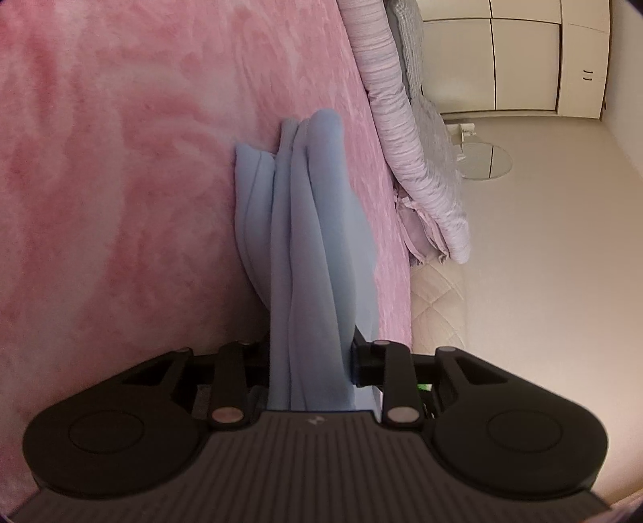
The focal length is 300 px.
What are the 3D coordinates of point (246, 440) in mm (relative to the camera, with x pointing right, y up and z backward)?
(-16, -37, -54)

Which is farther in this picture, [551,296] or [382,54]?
[551,296]

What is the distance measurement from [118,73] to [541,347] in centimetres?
166.1

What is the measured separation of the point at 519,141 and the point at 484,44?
779 mm

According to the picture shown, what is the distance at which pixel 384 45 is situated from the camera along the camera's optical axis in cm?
54.1

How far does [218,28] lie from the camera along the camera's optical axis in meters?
0.13

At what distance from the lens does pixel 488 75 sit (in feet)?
5.69

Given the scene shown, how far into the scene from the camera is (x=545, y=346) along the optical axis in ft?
3.79

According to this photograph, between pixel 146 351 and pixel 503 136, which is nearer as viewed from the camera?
pixel 146 351

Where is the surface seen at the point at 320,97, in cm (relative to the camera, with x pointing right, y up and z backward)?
(-0.1, 19.5, -31.6)

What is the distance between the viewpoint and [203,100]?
126 millimetres

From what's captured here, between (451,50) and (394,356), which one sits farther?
(451,50)

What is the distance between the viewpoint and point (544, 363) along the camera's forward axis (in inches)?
44.18

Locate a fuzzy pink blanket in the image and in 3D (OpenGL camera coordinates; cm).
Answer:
(121, 181), at (-6.8, 2.8, -8.3)

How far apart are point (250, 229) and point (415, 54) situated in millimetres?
795

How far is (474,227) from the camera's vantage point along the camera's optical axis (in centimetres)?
152.6

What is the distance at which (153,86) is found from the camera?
0.306 feet

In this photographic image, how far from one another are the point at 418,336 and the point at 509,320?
548mm
